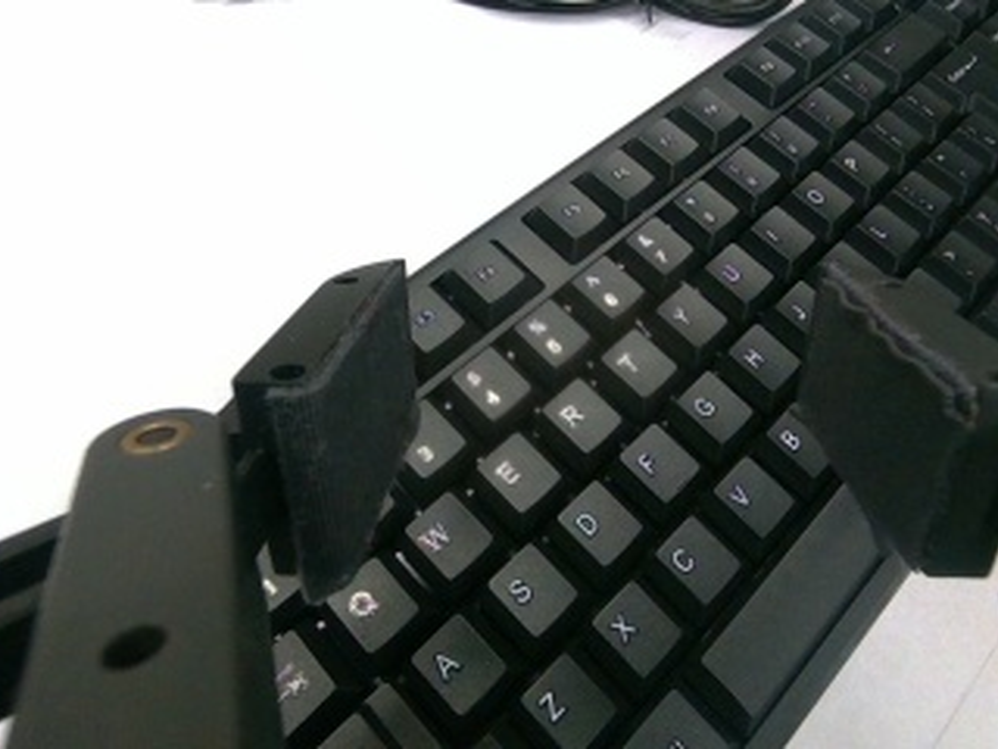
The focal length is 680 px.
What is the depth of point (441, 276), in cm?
16.3
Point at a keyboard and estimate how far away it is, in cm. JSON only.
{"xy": [631, 575], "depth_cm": 13.9}
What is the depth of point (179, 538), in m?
0.06
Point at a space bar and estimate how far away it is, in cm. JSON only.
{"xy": [750, 663], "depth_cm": 13.0}
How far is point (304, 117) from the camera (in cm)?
20.7
